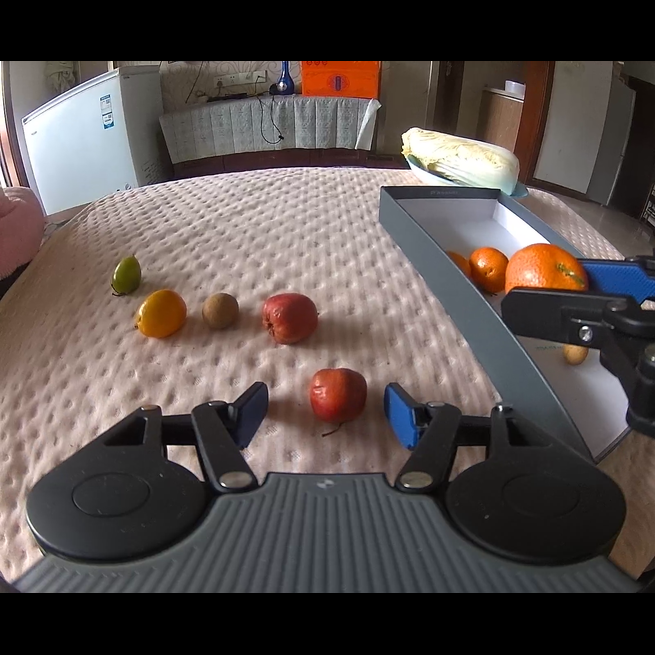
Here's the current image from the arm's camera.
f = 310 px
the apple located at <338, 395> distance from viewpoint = 14 cm
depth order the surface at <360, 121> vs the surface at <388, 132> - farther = the surface at <388, 132>
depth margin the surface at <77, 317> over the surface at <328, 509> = 16 cm
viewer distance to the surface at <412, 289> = 24 cm
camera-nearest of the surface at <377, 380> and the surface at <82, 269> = the surface at <377, 380>
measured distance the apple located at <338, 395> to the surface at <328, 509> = 9 cm
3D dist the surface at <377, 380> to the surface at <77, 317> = 26 cm
